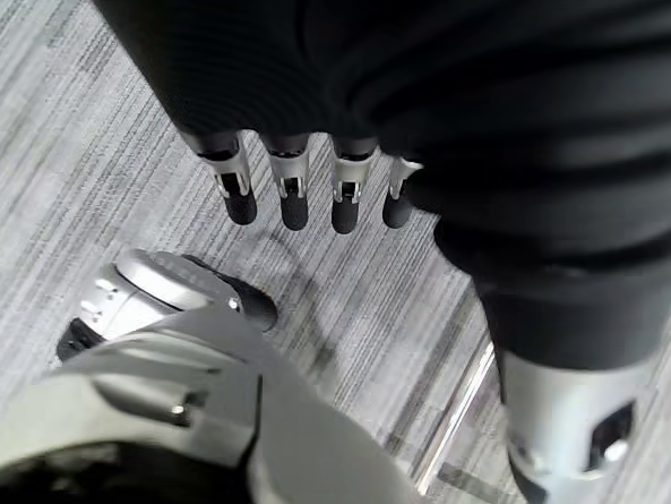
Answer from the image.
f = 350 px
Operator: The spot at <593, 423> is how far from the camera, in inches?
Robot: I'd estimate 2.5 inches.
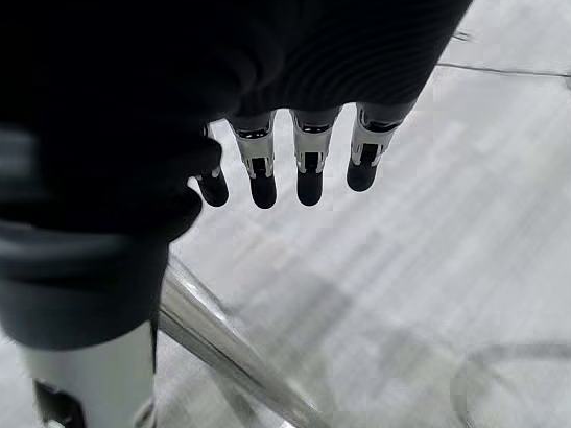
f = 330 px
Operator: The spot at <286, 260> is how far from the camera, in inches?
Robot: I'd estimate 36.1 inches.
